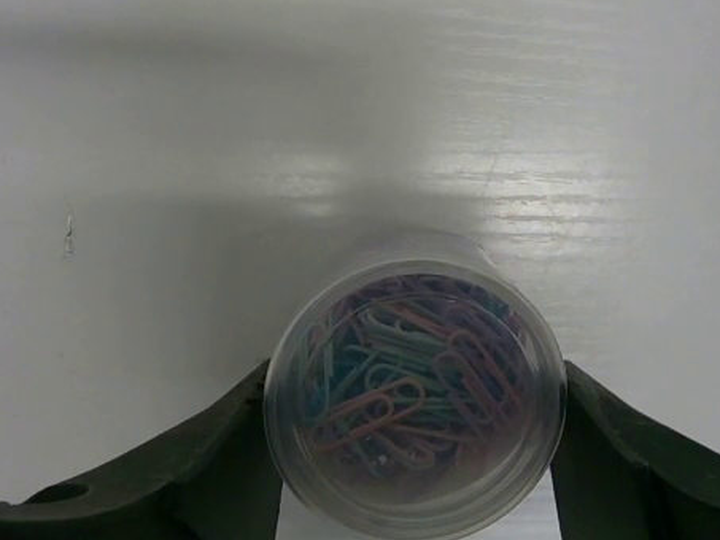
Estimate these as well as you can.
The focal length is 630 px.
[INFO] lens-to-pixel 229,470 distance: 10.0 cm.
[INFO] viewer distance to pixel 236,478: 10.3 cm.
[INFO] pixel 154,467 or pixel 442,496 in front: Pixel 154,467.
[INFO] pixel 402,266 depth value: 12.6 cm.
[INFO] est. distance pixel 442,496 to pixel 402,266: 4.8 cm.
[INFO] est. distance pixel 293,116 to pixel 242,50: 2.0 cm.
